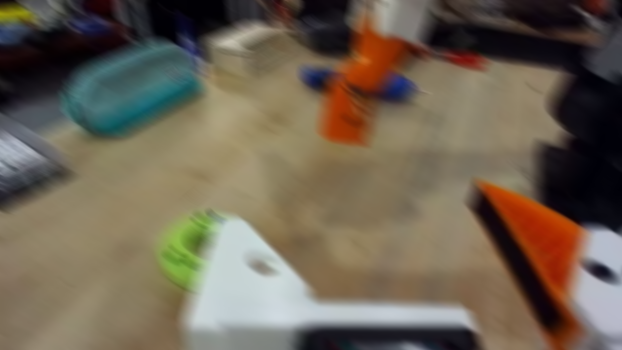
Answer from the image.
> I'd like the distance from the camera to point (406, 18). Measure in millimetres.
around 240 millimetres
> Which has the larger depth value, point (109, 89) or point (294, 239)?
point (109, 89)
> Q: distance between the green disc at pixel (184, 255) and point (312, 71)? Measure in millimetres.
around 465 millimetres
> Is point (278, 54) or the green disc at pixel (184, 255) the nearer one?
the green disc at pixel (184, 255)
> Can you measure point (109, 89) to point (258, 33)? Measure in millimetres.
around 381 millimetres
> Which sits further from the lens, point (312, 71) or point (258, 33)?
point (258, 33)
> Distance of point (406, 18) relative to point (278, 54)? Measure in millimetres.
around 646 millimetres
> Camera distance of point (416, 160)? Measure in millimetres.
around 511 millimetres
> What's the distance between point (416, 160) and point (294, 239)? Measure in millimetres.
around 230 millimetres
